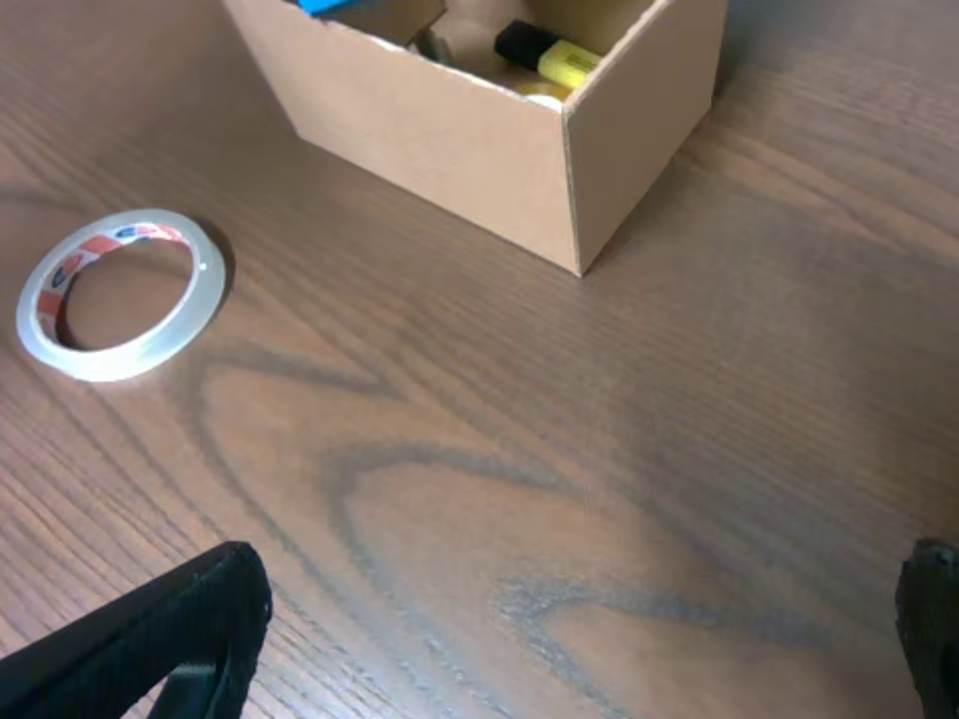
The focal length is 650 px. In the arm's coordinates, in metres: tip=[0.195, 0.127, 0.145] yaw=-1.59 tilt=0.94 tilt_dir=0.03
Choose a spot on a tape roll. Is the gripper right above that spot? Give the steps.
Tape roll: at (106, 366)
Spot straight below the gripper: (608, 669)
Gap right in the image ≈ -0.230 m
Gap up in the image ≈ 0.124 m
Image right, in the arm's axes = (cos(yaw), sin(yaw)) = (cos(-1.59), sin(-1.59)) = (-0.019, -1.000)
Image up, in the arm's axes = (-sin(yaw), cos(yaw)) = (1.000, -0.019)
Move = gap right × image right + gap up × image up = -0.230 × (-0.019, -1.000) + 0.124 × (1.000, -0.019) = (0.128, 0.228) m
Target = tip + move = (0.195, 0.127) + (0.128, 0.228) = (0.323, 0.355) m
Length of the move = √(0.128² + 0.228²) = 0.261 m
Lined up (within 0.02 m)? 0.261 ≥ 0.02, so no
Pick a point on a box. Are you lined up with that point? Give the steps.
Box: at (540, 170)
Spot straight below the gripper: (608, 669)
Gap right in the image ≈ -0.022 m
Gap up in the image ≈ 0.174 m
Image right, in the arm's axes = (cos(yaw), sin(yaw)) = (cos(-1.59), sin(-1.59)) = (-0.019, -1.000)
Image up, in the arm's axes = (-sin(yaw), cos(yaw)) = (1.000, -0.019)
Move = gap right × image right + gap up × image up = -0.022 × (-0.019, -1.000) + 0.174 × (1.000, -0.019) = (0.174, 0.019) m
Target = tip + move = (0.195, 0.127) + (0.174, 0.019) = (0.369, 0.146) m
Length of the move = √(0.174² + 0.019²) = 0.175 m
Lined up (within 0.02 m)? 0.175 ≥ 0.02, so no
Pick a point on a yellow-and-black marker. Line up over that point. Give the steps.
Yellow-and-black marker: at (528, 46)
Spot straight below the gripper: (608, 669)
Gap right in the image ≈ -0.041 m
Gap up in the image ≈ 0.324 m
Image right, in the arm's axes = (cos(yaw), sin(yaw)) = (cos(-1.59), sin(-1.59)) = (-0.019, -1.000)
Image up, in the arm's axes = (-sin(yaw), cos(yaw)) = (1.000, -0.019)
Move = gap right × image right + gap up × image up = -0.041 × (-0.019, -1.000) + 0.324 × (1.000, -0.019) = (0.325, 0.035) m
Target = tip + move = (0.195, 0.127) + (0.325, 0.035) = (0.520, 0.162) m
Length of the move = √(0.325² + 0.035²) = 0.327 m
Lined up before moving (within 0.02 m)? 0.327 ≥ 0.02, so no
